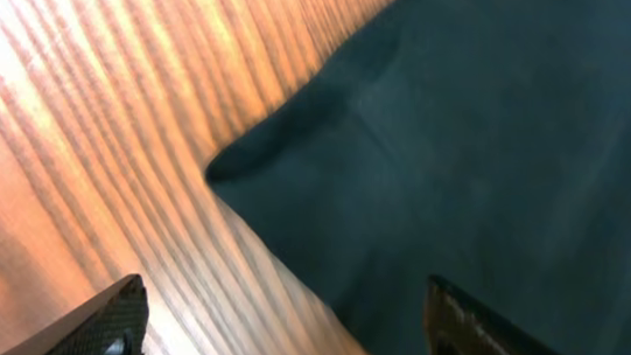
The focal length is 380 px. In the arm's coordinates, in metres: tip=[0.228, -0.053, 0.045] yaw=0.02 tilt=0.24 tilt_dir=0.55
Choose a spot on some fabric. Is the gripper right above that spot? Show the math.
Fabric: at (454, 161)
Spot straight below the gripper: (255, 198)
Gap right in the image: about 0.084 m
Gap up in the image: about 0.010 m
Image right, in the arm's axes = (cos(yaw), sin(yaw)) = (cos(0.02), sin(0.02)) = (1.000, 0.020)
Image up, in the arm's axes = (-sin(yaw), cos(yaw)) = (-0.020, 1.000)
Move = gap right * image right + gap up * image up = 0.084 * (1.000, 0.020) + 0.010 * (-0.020, 1.000) = (0.084, 0.012) m
Goal = tip + move = (0.228, -0.053) + (0.084, 0.012) = (0.312, -0.041) m
Length of the move = sqrt(0.084^2 + 0.012^2) = 0.085 m
Lined up (within 0.02 m)? 0.085 >= 0.02, so no
